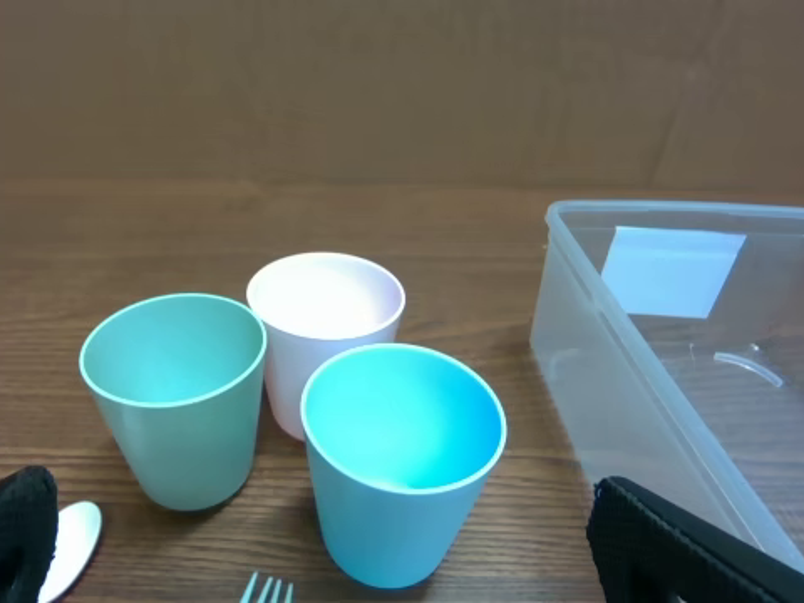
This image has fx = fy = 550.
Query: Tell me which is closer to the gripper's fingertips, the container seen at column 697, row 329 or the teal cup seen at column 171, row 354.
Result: The teal cup.
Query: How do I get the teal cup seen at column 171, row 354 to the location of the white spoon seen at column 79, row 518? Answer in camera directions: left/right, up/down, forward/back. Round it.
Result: Left: 4 cm, then down: 7 cm, then back: 3 cm.
